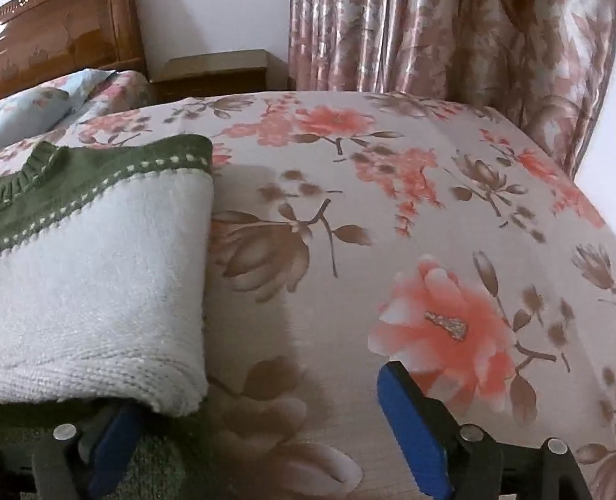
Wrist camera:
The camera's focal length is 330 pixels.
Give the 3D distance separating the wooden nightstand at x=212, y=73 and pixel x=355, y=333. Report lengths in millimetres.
Approximately 1315 millimetres.
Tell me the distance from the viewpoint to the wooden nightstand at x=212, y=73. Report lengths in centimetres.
Approximately 115.1 centimetres.
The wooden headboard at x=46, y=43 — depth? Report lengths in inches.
Approximately 39.4 inches.
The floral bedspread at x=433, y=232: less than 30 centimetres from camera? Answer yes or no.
Yes.
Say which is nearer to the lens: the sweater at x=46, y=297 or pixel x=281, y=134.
The sweater at x=46, y=297.
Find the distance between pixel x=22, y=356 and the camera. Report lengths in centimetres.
Approximately 8.6 centimetres.
